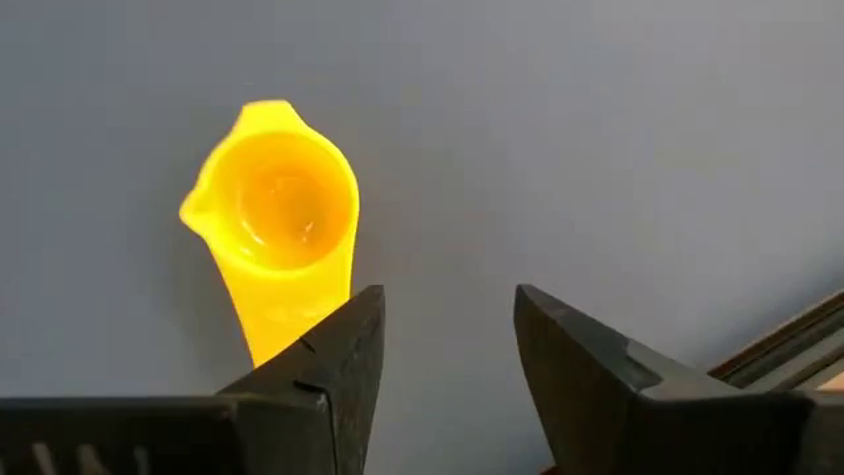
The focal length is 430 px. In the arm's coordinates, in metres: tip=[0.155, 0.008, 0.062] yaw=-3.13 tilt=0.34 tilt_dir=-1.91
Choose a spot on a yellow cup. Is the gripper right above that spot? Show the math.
Yellow cup: at (274, 217)
Spot straight below the gripper: (418, 273)
Error right in the picture ≈ -0.059 m
Error up in the picture ≈ 0.026 m
Picture right, in the arm's axes = (cos(yaw), sin(yaw)) = (cos(-3.13), sin(-3.13)) = (-1.000, -0.012)
Picture up, in the arm's axes = (-sin(yaw), cos(yaw)) = (0.012, -1.000)
Move = error right × picture right + error up × picture up = -0.059 × (-1.000, -0.012) + 0.026 × (0.012, -1.000) = (0.059, -0.025) m
Goal = tip + move = (0.155, 0.008) + (0.059, -0.025) = (0.214, -0.017) m
Length of the move = √(0.059² + (-0.025)²) = 0.064 m
Lined up (within 0.02 m)? 0.064 ≥ 0.02, so no
